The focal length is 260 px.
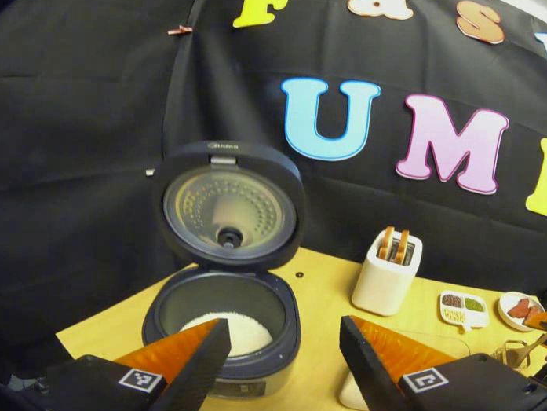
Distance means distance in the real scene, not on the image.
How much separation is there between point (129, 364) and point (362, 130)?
82.9 centimetres

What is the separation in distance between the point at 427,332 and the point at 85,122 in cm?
122.9

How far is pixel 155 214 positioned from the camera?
368 millimetres

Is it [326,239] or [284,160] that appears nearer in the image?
[284,160]

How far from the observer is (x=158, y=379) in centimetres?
6.4

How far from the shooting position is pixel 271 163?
0.297 m

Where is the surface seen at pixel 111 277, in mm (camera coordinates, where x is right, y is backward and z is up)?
(-668, -835, -332)

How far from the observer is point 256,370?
0.792 ft

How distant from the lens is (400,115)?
67.5 cm

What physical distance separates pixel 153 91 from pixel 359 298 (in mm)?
1108

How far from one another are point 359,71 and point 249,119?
44.2 centimetres

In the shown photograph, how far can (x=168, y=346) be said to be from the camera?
3.85 inches

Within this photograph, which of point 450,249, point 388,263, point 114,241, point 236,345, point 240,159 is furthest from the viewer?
point 114,241

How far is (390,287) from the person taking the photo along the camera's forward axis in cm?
49.0

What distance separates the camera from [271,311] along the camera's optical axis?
394 mm

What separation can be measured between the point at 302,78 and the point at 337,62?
139 millimetres

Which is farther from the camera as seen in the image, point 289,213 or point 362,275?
point 362,275

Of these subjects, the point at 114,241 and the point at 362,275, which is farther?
the point at 114,241

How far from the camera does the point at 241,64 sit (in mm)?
846

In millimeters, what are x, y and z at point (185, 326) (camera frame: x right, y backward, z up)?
(-163, -390, -249)

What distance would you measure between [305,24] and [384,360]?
3.458ft

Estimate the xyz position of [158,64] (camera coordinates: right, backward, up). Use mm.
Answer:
(-494, -823, 677)

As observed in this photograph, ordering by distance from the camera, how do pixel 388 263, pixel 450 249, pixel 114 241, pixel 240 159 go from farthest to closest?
pixel 114 241, pixel 450 249, pixel 388 263, pixel 240 159
